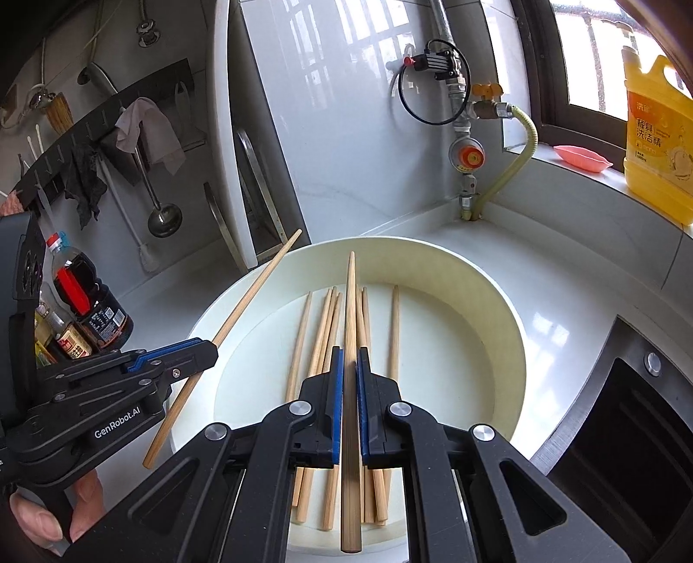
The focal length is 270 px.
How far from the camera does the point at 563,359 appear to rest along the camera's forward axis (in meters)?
0.202

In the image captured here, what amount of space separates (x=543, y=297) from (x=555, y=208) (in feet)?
0.495

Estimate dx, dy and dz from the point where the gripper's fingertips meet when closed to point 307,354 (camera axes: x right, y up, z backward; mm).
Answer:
(-41, -22, -128)

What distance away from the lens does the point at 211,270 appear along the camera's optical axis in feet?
1.640

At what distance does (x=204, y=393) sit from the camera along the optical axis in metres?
0.220

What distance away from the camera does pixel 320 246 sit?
0.300 metres

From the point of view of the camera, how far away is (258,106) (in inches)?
9.39

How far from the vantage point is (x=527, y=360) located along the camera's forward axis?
13.8 cm

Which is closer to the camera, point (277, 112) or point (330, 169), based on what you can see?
point (277, 112)

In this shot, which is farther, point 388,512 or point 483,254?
point 483,254

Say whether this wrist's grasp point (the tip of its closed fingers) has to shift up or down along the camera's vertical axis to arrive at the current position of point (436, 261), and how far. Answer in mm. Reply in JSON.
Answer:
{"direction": "up", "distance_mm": 70}

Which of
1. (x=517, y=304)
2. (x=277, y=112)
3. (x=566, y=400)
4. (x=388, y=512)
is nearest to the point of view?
(x=388, y=512)

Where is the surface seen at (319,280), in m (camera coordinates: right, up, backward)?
(-0.034, 0.018, -0.322)

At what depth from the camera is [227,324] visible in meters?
0.182

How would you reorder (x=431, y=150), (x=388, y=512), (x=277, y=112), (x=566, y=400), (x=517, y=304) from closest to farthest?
(x=388, y=512) → (x=566, y=400) → (x=277, y=112) → (x=517, y=304) → (x=431, y=150)

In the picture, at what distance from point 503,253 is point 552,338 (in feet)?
0.541

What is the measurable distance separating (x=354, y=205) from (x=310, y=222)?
67 millimetres

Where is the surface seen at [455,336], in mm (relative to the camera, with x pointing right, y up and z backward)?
(101, -38, -235)

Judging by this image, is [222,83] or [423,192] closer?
[222,83]

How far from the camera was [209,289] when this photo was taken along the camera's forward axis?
44.6 cm

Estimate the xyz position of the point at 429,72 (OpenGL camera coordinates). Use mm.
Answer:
(122, 335, -282)

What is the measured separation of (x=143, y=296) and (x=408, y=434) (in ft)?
2.046

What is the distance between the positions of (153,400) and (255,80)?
310 mm

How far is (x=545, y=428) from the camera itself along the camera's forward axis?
0.163m

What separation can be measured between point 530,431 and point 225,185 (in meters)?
0.388

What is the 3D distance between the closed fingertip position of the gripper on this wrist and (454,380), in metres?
0.119

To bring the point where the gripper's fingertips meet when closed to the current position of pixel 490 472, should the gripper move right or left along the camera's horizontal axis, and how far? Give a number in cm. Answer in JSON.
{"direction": "right", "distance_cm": 3.5}
